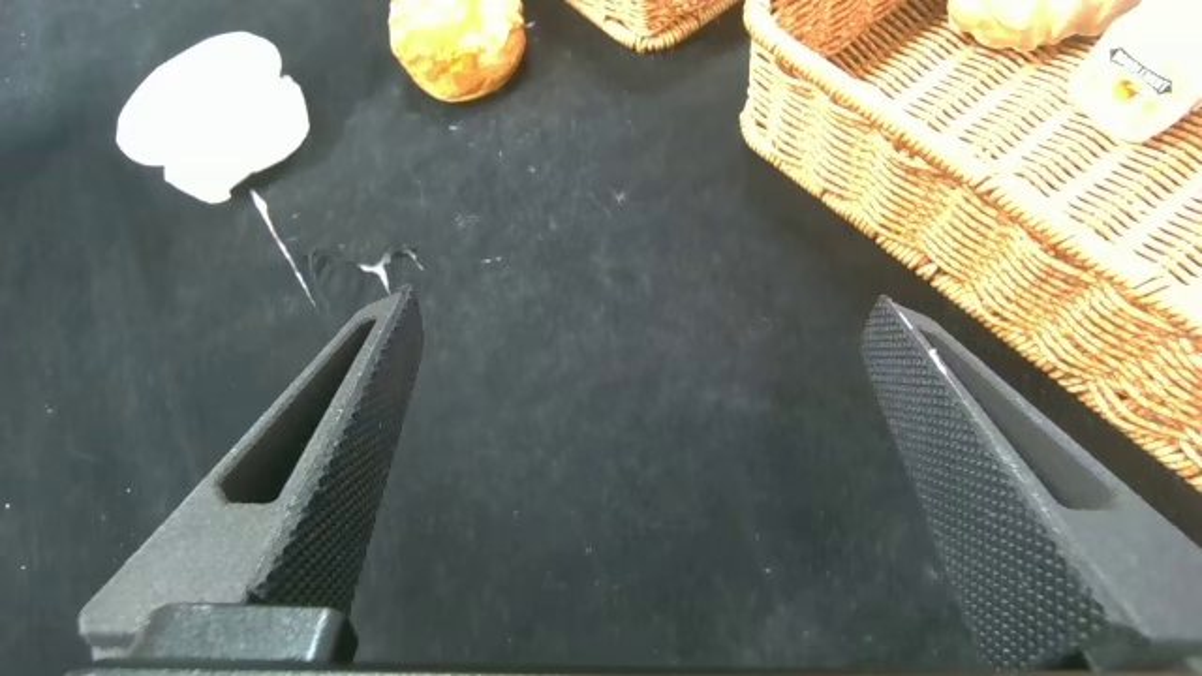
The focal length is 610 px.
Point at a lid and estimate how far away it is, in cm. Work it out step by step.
Position in the image: (213, 115)
Edges: (146, 164), (281, 72)
Size in pixels = √((281 − 146)² + (164 − 72)²) = 163 px
True size ≈ 9.3 cm
Distance = focal length × true size / size in pixels = 610 × 9.3 / 163 = 34.8 cm
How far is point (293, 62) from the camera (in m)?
0.415
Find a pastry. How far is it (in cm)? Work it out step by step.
Position in the image: (457, 44)
Edges: (393, 51), (524, 51)
Size in pixels = 524 − 393 = 131 px
True size ≈ 7.5 cm
Distance = focal length × true size / size in pixels = 610 × 7.5 / 131 = 34.9 cm
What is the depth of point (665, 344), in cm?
27.2
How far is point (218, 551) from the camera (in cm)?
7.2
